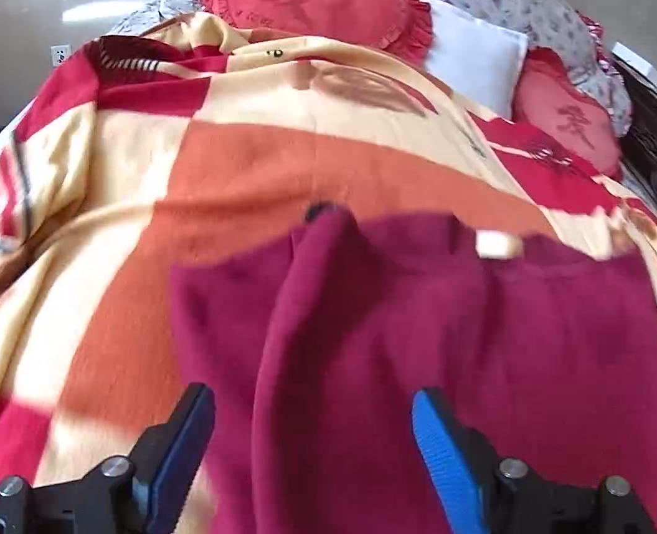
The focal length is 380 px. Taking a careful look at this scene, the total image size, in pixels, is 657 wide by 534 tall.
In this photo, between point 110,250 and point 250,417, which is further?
point 110,250

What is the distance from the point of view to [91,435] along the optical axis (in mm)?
136

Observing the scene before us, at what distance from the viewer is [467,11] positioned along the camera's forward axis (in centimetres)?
70.3

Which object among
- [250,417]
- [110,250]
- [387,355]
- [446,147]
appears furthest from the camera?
[446,147]

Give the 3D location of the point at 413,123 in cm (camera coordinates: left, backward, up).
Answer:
(-8.0, -33.4, 13.5)

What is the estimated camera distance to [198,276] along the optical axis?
188mm

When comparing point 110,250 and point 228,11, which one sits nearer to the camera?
point 110,250

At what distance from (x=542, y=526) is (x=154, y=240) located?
8.86 inches

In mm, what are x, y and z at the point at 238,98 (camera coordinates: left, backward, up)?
(79, -312, 152)

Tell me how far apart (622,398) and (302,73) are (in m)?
0.386

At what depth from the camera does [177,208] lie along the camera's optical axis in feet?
0.731

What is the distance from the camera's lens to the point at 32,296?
0.540 feet

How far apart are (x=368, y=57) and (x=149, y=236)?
338 millimetres

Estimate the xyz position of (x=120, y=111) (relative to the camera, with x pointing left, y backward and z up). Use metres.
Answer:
(0.162, -0.252, 0.126)

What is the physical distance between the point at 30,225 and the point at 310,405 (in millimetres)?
195

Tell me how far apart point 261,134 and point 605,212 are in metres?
0.408

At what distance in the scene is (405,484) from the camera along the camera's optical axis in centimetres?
14.3

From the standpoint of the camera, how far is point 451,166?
0.316 meters

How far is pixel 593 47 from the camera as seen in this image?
0.781 meters

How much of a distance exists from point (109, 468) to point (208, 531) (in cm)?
10.3

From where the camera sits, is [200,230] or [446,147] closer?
[200,230]

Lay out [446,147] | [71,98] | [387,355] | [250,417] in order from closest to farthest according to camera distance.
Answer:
[250,417], [387,355], [71,98], [446,147]

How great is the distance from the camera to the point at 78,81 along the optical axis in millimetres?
249
